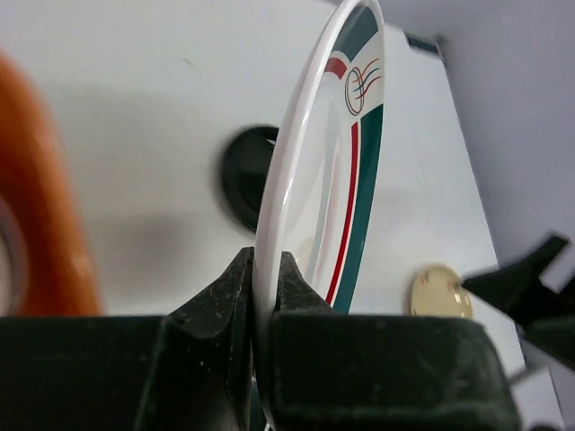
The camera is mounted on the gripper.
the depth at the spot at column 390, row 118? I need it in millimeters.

628 mm

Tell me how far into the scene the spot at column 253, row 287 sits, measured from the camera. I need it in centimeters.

10.0 cm

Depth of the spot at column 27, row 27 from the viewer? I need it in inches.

14.0 in

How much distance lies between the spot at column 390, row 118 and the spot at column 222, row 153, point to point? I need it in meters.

0.343 m

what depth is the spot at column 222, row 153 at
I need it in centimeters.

43.8 cm

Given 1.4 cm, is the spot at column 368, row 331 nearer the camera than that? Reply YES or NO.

NO

